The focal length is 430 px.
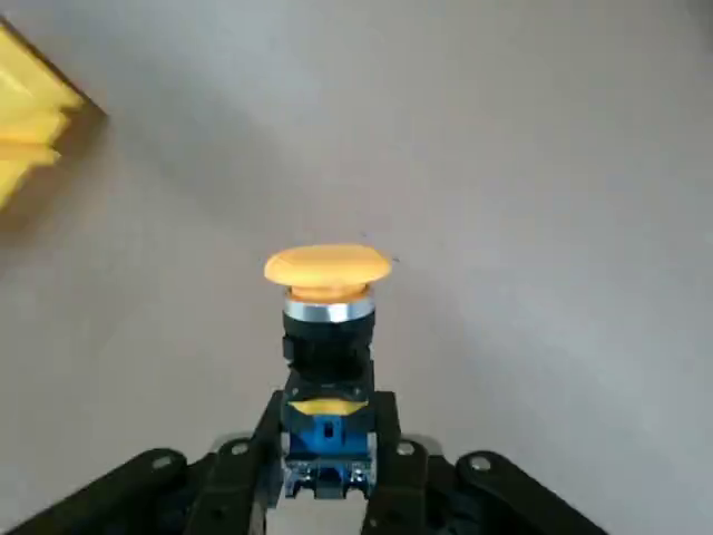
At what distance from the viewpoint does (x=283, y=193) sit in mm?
336

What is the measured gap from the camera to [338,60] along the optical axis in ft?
1.031

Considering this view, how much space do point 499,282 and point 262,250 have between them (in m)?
0.192

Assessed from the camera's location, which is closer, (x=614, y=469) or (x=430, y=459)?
(x=430, y=459)

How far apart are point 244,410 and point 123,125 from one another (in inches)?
9.92

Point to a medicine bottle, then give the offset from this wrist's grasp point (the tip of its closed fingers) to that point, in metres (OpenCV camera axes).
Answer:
(326, 301), offset (-0.001, -0.043, -0.030)

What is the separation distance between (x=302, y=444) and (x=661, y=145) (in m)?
0.344

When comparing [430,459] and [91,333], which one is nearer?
[430,459]

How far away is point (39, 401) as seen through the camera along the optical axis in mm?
381

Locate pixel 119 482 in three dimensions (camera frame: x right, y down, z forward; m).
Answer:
(-0.053, 0.046, 0.095)

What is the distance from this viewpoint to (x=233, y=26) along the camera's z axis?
311mm

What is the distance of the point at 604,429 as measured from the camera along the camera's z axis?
37.4cm

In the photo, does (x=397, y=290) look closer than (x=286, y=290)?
No

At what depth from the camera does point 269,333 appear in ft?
1.188

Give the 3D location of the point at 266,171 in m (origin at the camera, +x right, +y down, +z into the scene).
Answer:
(-0.071, -0.079, 0.333)

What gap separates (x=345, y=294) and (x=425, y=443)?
0.294 metres

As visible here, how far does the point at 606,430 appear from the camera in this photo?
1.226 ft

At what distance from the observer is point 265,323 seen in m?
0.360
